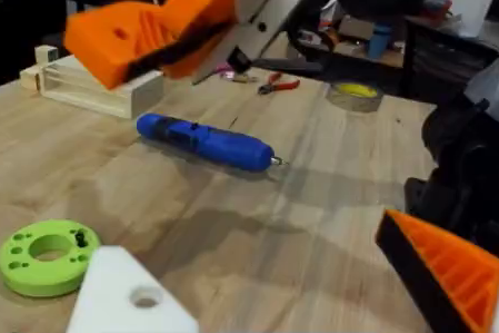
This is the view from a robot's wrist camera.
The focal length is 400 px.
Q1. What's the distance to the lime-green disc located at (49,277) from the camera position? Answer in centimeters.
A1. 34 cm

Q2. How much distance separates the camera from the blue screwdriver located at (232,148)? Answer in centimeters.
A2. 54 cm

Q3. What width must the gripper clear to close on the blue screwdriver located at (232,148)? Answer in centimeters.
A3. 4 cm

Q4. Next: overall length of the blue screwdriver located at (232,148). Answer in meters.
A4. 0.22 m

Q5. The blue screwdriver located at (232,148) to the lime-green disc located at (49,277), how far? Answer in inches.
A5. 12 in

